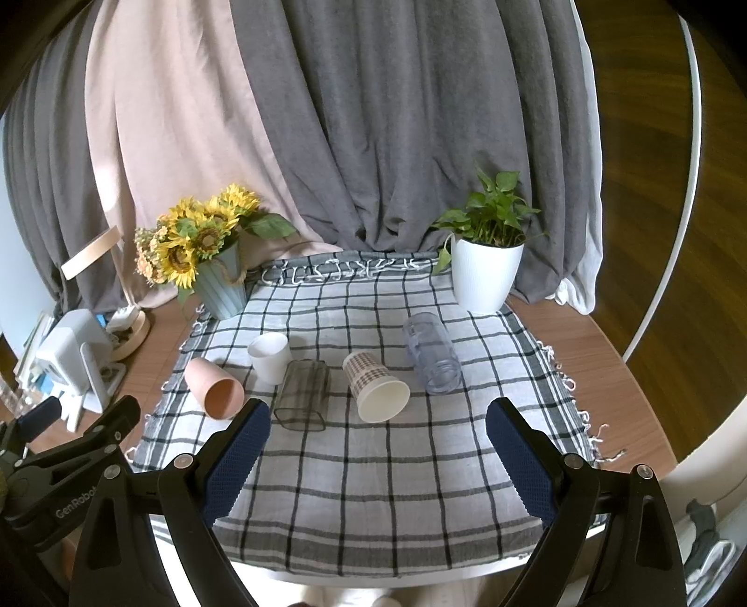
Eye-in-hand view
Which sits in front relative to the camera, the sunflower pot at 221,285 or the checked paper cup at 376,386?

The checked paper cup.

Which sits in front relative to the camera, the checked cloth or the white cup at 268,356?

The checked cloth.

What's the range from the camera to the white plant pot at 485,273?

476 mm.

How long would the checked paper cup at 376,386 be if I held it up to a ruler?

102 mm.

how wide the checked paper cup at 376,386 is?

62 mm.

